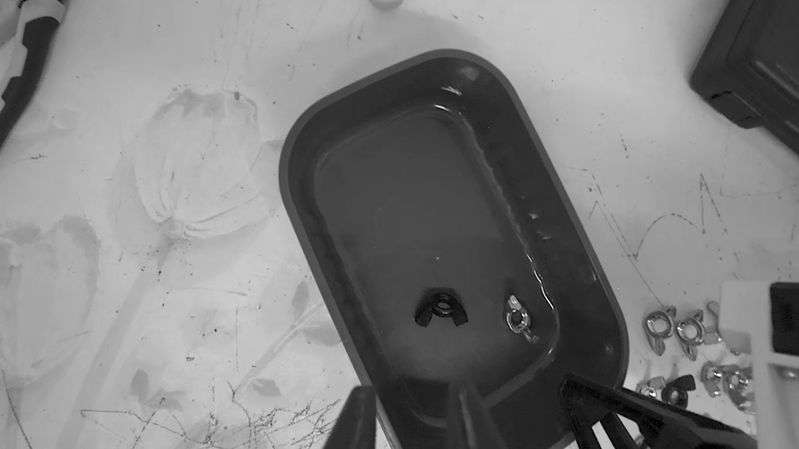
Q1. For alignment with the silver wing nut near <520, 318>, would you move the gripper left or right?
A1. right

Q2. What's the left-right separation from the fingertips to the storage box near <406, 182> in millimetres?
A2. left 5

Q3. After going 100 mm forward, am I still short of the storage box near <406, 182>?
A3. yes

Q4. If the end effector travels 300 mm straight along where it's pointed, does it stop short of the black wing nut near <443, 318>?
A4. no

